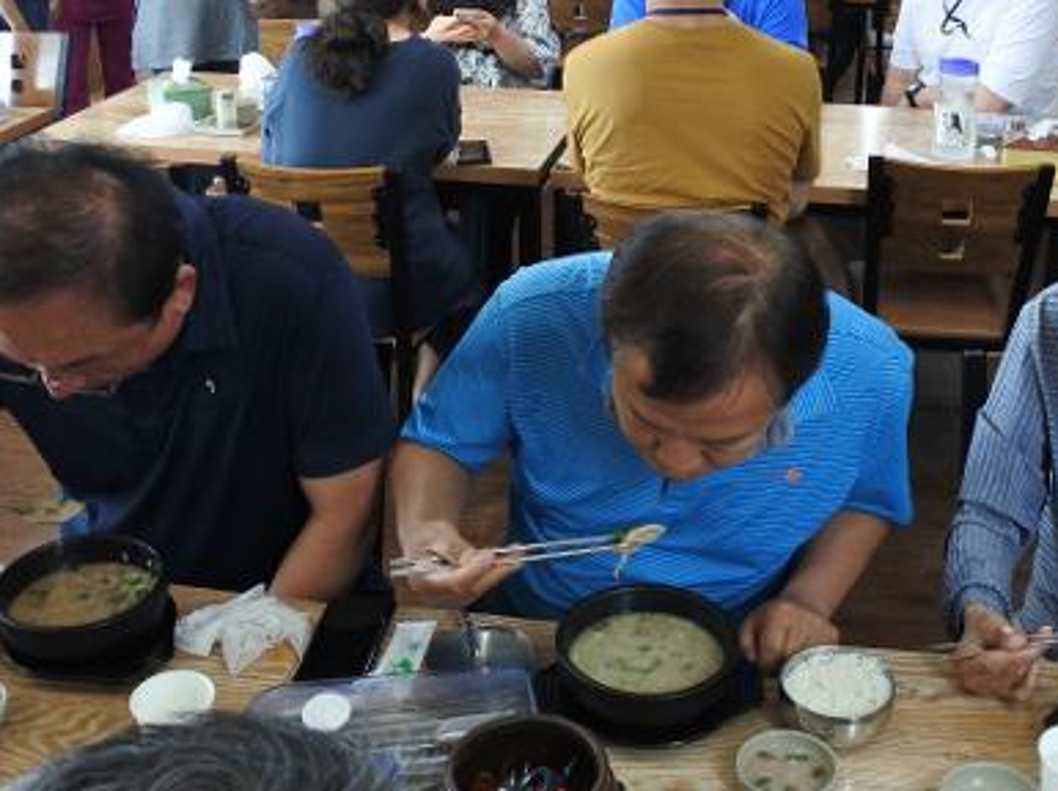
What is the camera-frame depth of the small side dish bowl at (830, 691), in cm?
141.8
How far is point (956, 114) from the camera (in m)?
3.63
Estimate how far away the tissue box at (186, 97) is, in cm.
393.0
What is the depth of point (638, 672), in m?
1.39
